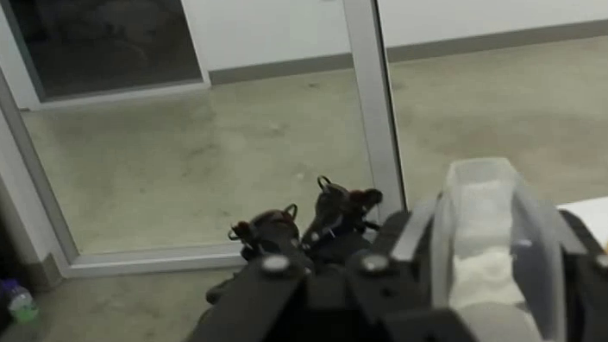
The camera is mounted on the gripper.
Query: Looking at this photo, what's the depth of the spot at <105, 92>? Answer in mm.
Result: Its depth is about 3396 mm.
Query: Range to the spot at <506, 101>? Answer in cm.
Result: 289.1 cm from the camera.
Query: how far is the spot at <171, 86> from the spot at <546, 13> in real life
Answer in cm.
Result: About 200.3 cm, straight-line.
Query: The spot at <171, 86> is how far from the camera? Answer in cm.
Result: 338.3 cm or so.
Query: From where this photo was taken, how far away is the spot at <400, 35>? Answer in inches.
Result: Close to 135.0 in.
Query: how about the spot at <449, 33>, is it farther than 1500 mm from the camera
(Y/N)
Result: Y
